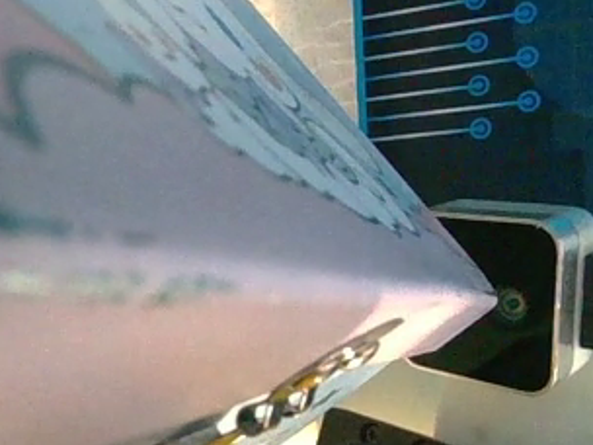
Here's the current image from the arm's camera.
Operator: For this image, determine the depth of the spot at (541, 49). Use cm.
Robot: 67.7 cm.
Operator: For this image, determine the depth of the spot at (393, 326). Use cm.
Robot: 9.5 cm.
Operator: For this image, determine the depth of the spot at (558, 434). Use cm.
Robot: 19.2 cm.
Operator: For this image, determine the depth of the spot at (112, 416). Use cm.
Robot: 6.0 cm.
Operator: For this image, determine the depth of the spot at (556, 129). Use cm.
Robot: 67.1 cm.
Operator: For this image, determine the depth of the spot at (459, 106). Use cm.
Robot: 69.7 cm.
